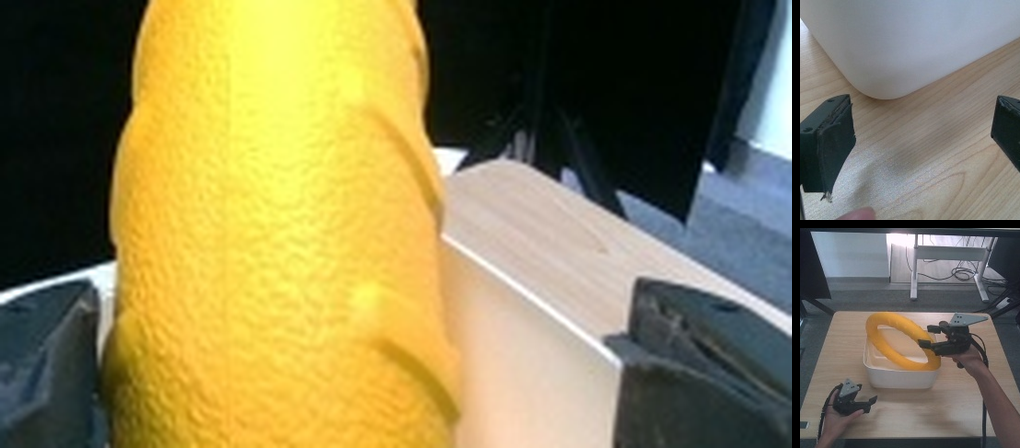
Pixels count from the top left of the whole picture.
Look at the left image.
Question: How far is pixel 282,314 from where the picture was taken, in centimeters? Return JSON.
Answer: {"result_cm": 9.2}

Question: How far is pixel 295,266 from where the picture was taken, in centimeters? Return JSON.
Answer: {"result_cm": 9.5}

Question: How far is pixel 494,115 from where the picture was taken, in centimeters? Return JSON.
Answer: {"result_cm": 167.7}

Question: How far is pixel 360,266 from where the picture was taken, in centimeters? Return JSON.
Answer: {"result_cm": 9.8}

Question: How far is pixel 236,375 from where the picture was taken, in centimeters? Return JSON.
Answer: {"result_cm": 9.0}

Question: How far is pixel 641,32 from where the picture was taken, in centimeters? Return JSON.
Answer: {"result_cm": 141.2}

